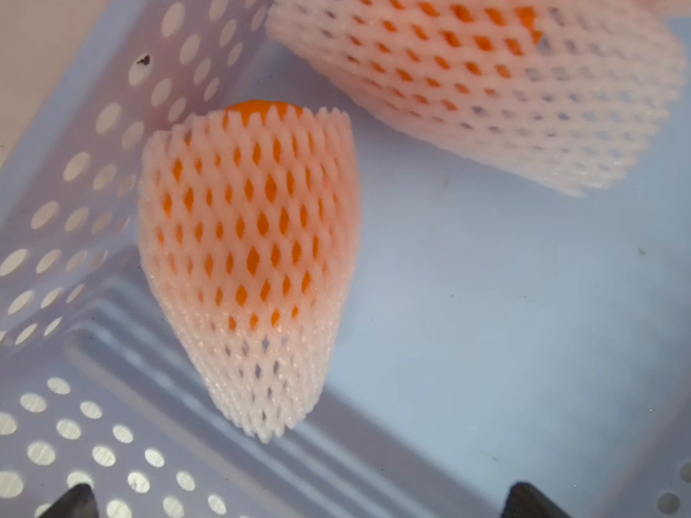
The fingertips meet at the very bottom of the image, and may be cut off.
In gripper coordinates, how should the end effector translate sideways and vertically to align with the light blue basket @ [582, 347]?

12.4 cm right / 2.3 cm down

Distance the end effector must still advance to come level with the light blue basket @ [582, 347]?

8.8 cm

